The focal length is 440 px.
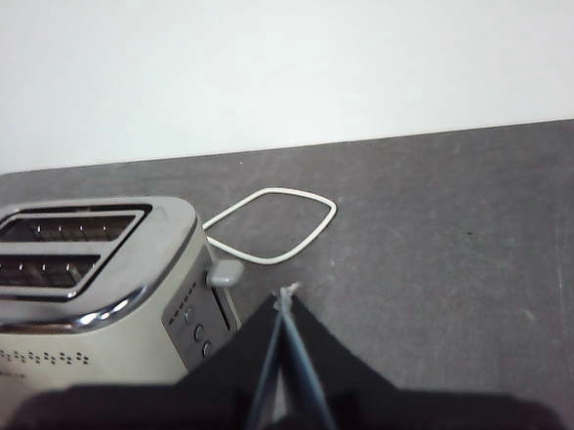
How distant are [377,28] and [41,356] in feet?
2.07

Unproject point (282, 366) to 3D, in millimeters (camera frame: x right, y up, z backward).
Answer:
(-1, -41, -119)

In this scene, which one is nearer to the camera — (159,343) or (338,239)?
(159,343)

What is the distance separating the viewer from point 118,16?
765 mm

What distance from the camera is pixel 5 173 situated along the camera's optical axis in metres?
1.04

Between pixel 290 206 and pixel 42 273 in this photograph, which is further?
pixel 290 206

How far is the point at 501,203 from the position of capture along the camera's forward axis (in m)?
0.57

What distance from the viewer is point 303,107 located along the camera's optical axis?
79.6cm

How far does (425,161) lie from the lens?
0.70 metres

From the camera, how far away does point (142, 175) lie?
874 mm

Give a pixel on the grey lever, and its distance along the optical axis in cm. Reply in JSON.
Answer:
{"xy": [225, 271], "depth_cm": 36.4}

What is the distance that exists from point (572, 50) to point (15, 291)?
762mm

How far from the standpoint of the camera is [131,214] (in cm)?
37.8

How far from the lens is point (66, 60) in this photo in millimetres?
835

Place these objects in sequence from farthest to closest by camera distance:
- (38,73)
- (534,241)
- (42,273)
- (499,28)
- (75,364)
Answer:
(38,73) > (499,28) > (534,241) > (42,273) > (75,364)

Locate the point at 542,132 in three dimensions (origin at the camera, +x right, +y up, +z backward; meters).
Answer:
(0.403, 0.131, -0.696)

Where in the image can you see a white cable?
(333, 212)

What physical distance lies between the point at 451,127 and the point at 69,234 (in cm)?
62.4

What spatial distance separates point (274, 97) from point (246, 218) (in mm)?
255
